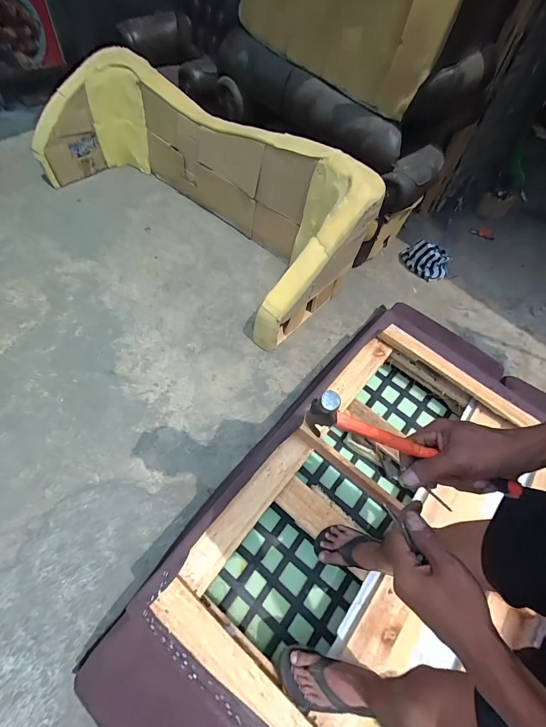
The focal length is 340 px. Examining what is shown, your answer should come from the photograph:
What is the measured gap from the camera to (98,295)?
163.7 cm

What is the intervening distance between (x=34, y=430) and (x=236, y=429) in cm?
78.1

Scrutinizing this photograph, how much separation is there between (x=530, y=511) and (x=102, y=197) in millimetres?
2370

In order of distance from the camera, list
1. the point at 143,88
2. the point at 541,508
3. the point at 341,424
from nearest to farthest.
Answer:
1. the point at 341,424
2. the point at 541,508
3. the point at 143,88

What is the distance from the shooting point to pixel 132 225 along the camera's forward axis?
1.799m

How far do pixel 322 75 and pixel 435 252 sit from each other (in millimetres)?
1073

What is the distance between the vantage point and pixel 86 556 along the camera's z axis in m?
1.118

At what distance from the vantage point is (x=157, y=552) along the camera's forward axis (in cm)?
115.5

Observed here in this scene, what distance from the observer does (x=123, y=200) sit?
2035 millimetres

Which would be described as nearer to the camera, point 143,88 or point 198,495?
point 198,495

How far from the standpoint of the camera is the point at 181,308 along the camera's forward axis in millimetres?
1669

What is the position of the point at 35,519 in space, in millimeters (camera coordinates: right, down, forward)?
(-815, 538, 1160)

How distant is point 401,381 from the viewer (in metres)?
1.477

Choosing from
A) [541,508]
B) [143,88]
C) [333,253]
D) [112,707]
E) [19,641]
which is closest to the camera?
[541,508]

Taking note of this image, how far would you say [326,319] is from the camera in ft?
5.635

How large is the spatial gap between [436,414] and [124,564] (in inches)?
51.68

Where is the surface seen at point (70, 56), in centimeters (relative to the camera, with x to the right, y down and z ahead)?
(-120.1, -182.5, 200.7)

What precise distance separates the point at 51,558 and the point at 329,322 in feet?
4.780

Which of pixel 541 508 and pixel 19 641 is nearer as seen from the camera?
pixel 541 508

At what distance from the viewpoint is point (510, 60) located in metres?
1.948

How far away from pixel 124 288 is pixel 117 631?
140.5cm

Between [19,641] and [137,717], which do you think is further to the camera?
[19,641]

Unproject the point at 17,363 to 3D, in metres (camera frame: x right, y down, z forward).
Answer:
(-1.071, 0.001, 1.415)
